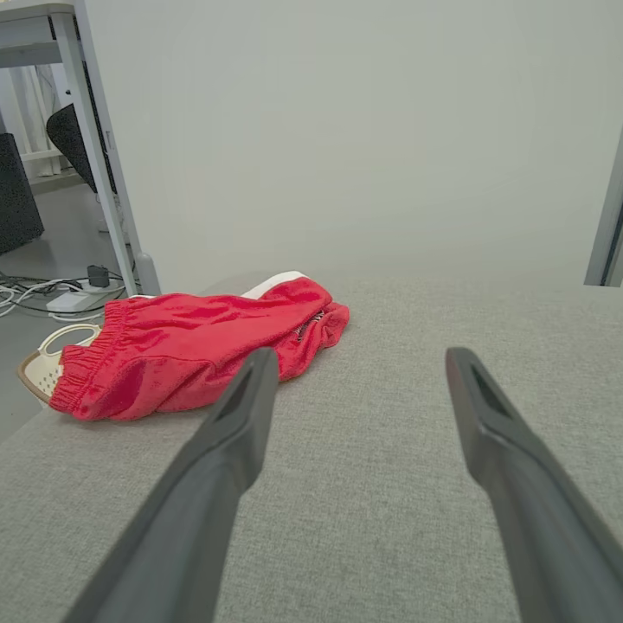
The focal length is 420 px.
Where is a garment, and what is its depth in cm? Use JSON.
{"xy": [189, 346], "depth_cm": 27.5}
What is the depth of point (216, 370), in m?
0.272
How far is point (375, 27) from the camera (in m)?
0.680
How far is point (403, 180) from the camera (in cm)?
78.6
